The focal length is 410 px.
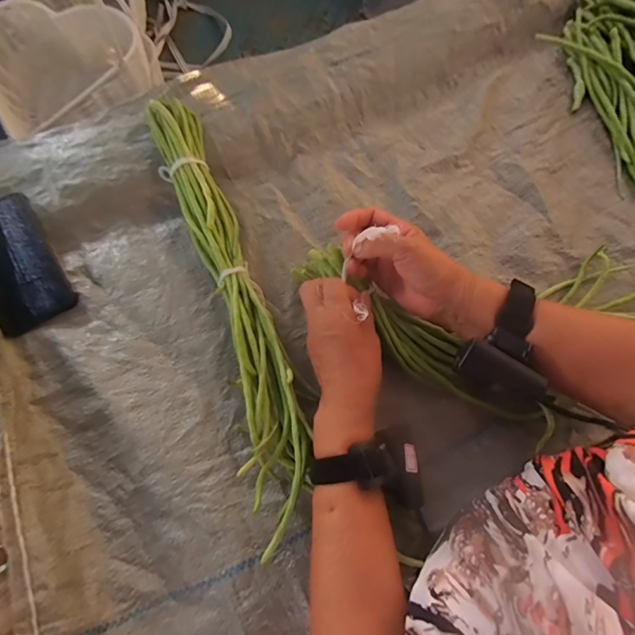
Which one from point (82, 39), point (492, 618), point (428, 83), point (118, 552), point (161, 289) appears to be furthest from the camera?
point (82, 39)

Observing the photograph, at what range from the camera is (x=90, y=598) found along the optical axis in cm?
34.1

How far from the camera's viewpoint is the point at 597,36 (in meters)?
0.557

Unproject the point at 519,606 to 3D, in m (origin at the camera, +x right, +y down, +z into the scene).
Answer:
(0.102, 0.145, 0.204)

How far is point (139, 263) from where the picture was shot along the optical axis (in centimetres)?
48.1

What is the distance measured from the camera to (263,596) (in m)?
0.347

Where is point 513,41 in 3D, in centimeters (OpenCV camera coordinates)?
(28.9, -40.7, 59.8)

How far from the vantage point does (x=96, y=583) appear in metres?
0.350

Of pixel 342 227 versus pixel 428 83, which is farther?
pixel 428 83

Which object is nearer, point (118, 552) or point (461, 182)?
point (118, 552)

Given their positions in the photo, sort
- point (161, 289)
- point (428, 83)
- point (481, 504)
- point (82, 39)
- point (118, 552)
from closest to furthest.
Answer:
1. point (481, 504)
2. point (118, 552)
3. point (161, 289)
4. point (428, 83)
5. point (82, 39)

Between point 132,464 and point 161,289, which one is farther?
point 161,289

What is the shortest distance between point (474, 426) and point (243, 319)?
25.1 centimetres

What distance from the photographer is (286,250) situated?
1.608 ft

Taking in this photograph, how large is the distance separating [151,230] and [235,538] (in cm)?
36.5

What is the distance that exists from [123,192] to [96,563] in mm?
408

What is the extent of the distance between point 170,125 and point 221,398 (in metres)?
0.336

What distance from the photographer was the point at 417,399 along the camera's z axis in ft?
1.315

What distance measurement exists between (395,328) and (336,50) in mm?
426

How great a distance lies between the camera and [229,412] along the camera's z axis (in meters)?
0.419

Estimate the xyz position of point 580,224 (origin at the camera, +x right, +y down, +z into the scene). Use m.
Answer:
(0.314, -0.111, 0.484)

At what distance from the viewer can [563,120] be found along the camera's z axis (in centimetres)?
54.7

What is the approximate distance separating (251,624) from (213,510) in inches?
3.74
